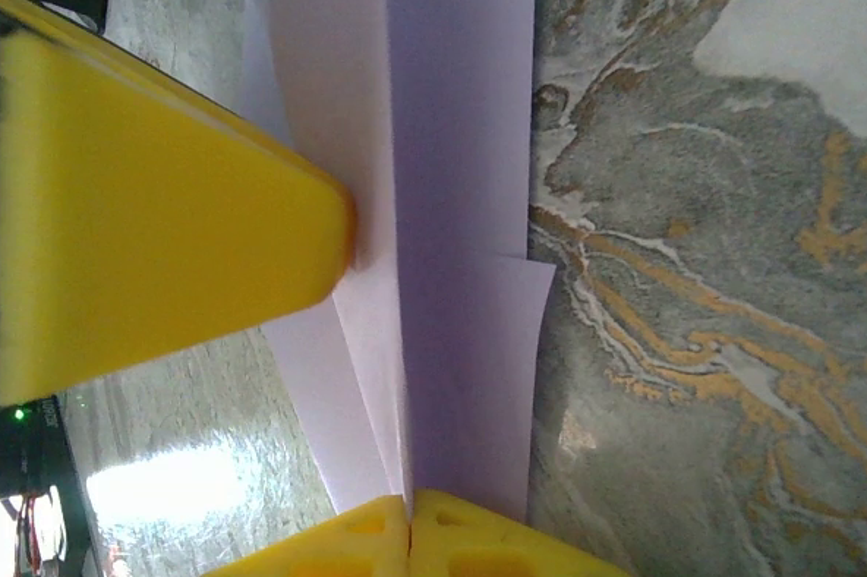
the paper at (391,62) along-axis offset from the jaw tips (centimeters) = 4.4
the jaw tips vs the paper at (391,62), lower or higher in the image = lower
